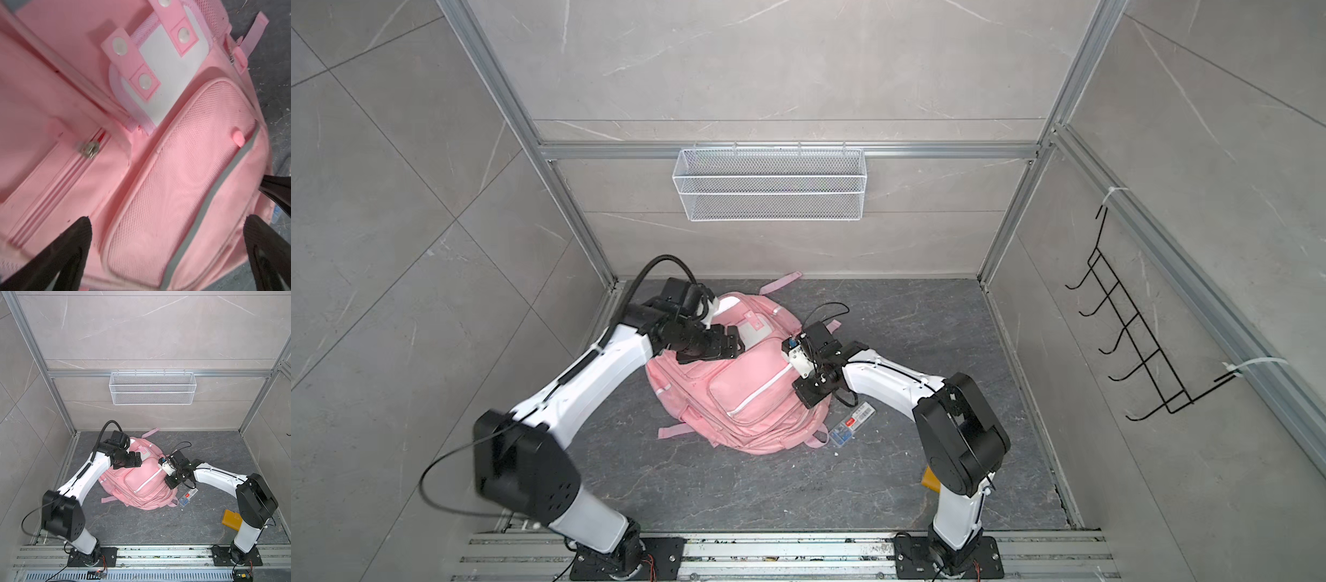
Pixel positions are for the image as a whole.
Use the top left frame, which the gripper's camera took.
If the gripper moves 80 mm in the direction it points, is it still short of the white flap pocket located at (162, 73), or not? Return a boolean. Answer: True
